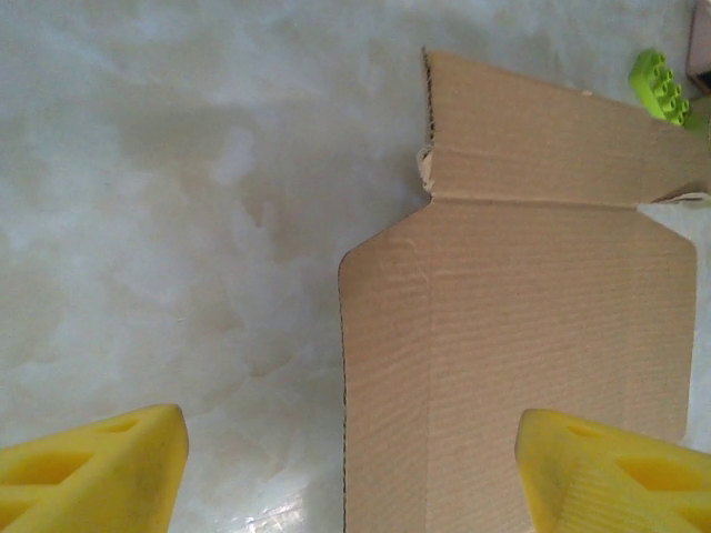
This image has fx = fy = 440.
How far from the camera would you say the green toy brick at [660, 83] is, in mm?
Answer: 332 millimeters
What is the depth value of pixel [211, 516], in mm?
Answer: 177 millimeters
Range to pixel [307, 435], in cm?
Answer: 19.8 centimeters
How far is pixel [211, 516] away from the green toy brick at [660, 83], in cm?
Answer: 41.4 centimeters
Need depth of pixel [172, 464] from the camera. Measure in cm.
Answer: 8.8 centimeters
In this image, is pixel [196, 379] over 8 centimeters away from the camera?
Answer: yes
